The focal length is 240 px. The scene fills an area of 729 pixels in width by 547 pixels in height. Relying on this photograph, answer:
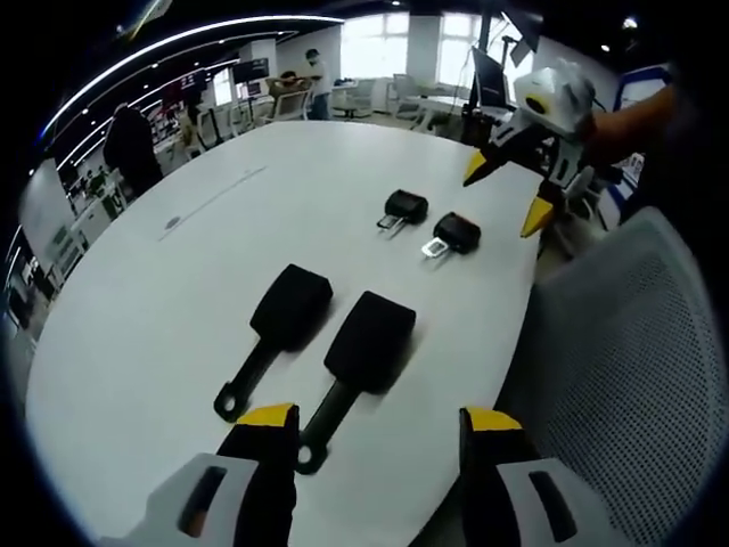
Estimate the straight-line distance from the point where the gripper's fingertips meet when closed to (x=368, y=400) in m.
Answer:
0.070

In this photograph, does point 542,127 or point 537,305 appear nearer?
point 542,127

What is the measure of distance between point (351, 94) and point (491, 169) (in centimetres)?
430.7

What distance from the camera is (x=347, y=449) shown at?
6.11 inches

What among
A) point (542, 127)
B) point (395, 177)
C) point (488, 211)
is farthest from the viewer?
point (395, 177)

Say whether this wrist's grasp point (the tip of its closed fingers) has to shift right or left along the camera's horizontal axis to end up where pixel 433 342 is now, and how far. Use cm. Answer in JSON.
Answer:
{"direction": "right", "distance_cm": 4.7}

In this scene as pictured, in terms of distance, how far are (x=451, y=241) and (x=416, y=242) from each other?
44 mm

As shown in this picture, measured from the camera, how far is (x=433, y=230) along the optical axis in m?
0.293

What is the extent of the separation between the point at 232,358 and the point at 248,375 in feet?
0.095

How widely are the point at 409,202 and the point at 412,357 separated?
0.207m

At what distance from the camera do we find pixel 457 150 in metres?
0.523

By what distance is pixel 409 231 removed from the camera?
0.304 metres

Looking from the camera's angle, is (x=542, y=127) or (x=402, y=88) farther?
(x=402, y=88)

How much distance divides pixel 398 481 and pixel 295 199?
1.260ft

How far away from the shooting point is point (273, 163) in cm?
45.6

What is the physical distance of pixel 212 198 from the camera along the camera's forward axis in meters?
0.374

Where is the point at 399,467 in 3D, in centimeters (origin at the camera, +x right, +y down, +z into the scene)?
(1.7, 13.0, 14.7)

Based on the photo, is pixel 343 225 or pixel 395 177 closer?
pixel 343 225

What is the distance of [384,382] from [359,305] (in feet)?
0.217

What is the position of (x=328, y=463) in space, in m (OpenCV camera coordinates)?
(-0.036, 0.127, 0.147)

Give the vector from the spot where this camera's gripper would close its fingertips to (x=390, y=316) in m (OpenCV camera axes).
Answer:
(0.007, -0.041, 0.075)

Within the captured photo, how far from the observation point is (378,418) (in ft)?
0.560

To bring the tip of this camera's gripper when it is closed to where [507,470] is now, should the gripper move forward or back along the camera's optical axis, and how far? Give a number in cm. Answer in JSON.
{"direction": "back", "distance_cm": 6.5}

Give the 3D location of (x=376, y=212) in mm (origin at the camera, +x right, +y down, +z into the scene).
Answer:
(-1, -114, 328)

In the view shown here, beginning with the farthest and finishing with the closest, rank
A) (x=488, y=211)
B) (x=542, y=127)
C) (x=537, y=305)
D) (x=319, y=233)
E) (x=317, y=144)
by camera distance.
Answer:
(x=317, y=144)
(x=488, y=211)
(x=319, y=233)
(x=537, y=305)
(x=542, y=127)

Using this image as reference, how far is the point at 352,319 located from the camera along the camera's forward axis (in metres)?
0.191

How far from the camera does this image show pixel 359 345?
179 mm
